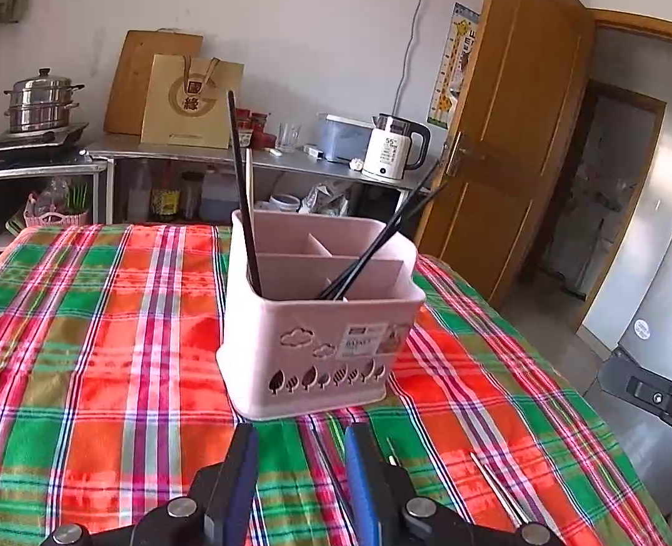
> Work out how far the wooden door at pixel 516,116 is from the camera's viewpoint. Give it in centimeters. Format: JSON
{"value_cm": 142}
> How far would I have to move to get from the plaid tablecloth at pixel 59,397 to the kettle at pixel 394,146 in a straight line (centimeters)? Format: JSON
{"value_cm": 125}
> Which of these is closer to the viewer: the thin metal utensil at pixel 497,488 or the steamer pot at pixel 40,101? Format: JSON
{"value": "thin metal utensil"}
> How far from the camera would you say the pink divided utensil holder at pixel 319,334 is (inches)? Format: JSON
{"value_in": 11}
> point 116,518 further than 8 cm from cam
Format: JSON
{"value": true}
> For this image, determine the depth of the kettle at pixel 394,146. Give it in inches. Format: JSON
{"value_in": 50}
